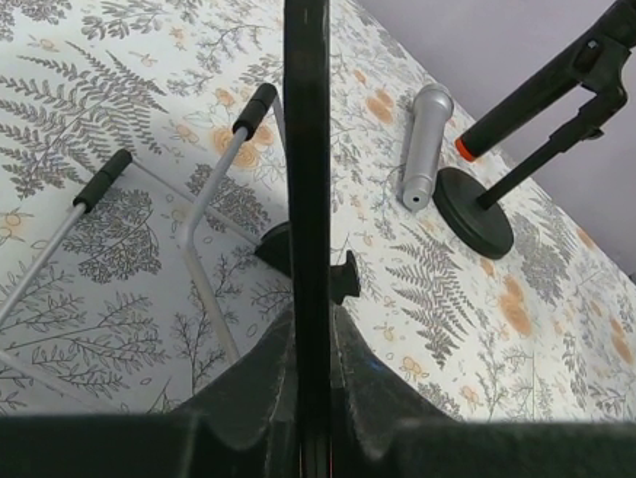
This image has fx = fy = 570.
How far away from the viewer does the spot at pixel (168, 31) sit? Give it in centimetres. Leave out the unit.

46

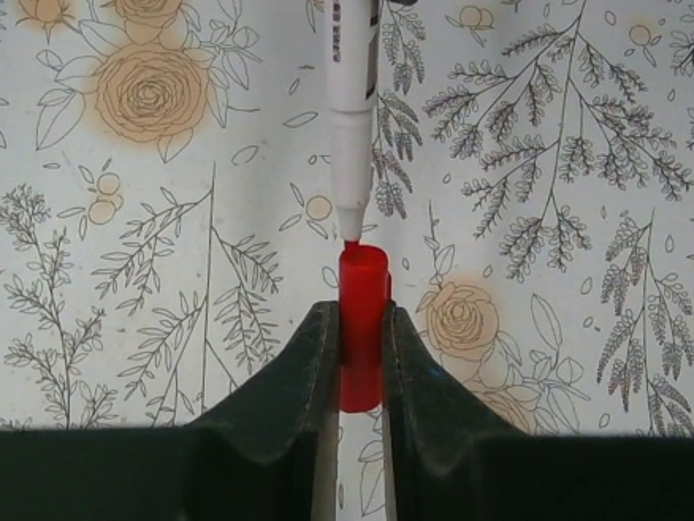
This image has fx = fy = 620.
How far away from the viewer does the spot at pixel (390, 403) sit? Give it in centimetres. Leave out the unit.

9

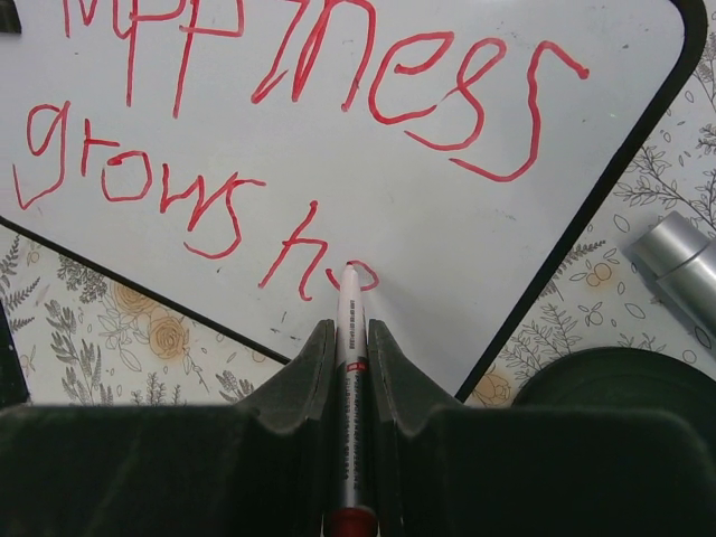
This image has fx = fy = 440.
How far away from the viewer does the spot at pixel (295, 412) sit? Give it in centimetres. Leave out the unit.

7

